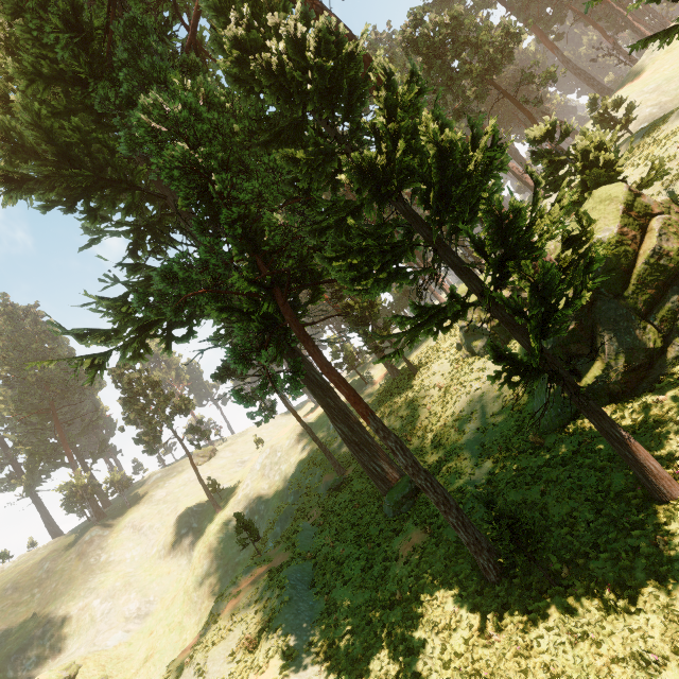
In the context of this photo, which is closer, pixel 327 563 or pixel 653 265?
pixel 653 265

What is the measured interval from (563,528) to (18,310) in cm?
9385

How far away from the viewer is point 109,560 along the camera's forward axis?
46.7 meters

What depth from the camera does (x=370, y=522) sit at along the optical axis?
21.1m

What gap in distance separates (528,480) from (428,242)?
11.6 metres

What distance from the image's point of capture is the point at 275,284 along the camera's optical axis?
15961 mm

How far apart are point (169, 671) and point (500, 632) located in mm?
21504

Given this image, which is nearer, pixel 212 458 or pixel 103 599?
pixel 103 599

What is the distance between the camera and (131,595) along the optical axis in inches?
1532

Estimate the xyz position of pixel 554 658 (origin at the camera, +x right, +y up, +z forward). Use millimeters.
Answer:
(5977, -8870, 9445)

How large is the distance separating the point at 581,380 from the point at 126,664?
44001 millimetres

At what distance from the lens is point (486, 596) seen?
12.3m

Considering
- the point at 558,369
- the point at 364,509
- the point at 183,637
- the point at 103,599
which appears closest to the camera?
the point at 558,369

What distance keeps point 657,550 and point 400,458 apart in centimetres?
774

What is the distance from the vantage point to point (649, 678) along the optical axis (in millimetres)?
7863

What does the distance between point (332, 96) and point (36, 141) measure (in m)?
24.8

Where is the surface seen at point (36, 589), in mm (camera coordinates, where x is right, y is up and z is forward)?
(-41961, -34612, 47031)

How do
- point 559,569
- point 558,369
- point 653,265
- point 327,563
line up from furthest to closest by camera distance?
point 327,563, point 653,265, point 559,569, point 558,369

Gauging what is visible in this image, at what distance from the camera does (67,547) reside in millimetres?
53969

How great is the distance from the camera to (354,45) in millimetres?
10453

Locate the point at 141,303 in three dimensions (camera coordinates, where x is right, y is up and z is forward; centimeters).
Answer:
(-913, 164, 1566)

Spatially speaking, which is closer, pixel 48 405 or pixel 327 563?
pixel 327 563

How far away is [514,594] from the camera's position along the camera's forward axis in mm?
11805
